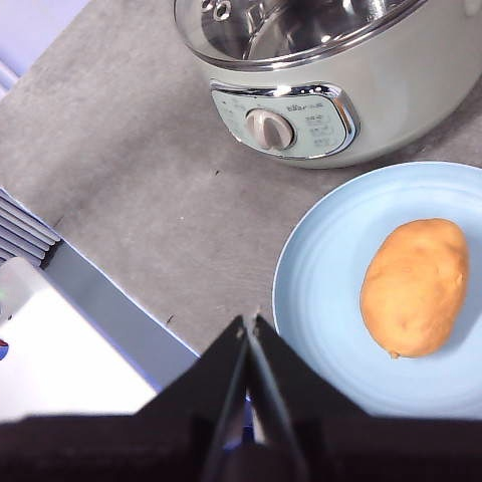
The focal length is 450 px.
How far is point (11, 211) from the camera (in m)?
1.482
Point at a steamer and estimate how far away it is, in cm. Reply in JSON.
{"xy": [422, 89], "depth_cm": 32.4}
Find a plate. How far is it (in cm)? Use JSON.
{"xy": [322, 292], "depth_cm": 35.5}
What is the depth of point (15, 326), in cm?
48.1
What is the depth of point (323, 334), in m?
0.340
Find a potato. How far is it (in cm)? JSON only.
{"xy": [415, 287], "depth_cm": 27.4}
